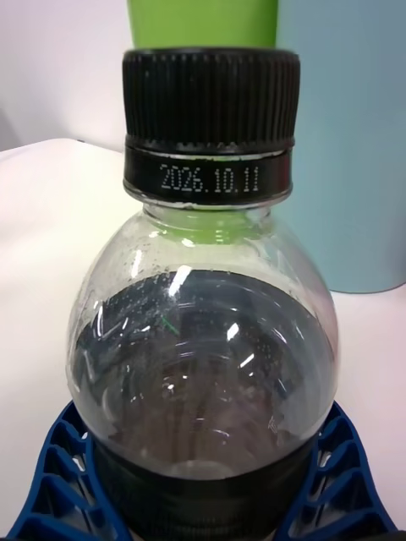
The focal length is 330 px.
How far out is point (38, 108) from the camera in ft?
2.453

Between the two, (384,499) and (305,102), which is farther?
(305,102)

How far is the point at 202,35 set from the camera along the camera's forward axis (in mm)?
260

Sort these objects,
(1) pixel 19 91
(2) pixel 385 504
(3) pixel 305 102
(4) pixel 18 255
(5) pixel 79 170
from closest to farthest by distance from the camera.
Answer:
1. (2) pixel 385 504
2. (3) pixel 305 102
3. (4) pixel 18 255
4. (5) pixel 79 170
5. (1) pixel 19 91

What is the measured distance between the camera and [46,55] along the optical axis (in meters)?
0.641

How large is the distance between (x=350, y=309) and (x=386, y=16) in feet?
0.628

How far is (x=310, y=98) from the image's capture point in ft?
0.718

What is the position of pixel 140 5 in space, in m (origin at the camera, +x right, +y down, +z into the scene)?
(-0.048, -0.220, 0.269)

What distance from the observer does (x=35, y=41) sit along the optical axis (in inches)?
25.30

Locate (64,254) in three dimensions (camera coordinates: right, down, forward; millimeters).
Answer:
(-144, -20, 354)

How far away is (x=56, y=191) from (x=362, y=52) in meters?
0.440

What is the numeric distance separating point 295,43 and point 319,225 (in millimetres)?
126

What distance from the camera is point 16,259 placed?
1.152 feet

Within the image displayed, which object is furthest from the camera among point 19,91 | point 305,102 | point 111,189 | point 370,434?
point 19,91

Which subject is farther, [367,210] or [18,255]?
[18,255]

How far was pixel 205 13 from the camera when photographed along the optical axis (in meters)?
0.251

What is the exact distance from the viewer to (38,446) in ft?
0.617

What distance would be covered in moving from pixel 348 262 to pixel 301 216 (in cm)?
5.3

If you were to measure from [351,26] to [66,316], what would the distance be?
0.911ft

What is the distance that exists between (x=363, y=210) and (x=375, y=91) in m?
0.079

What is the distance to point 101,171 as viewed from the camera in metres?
0.560

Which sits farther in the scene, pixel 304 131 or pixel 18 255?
pixel 18 255

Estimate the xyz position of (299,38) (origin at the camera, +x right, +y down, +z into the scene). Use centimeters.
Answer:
(6.3, -15.0, 20.9)
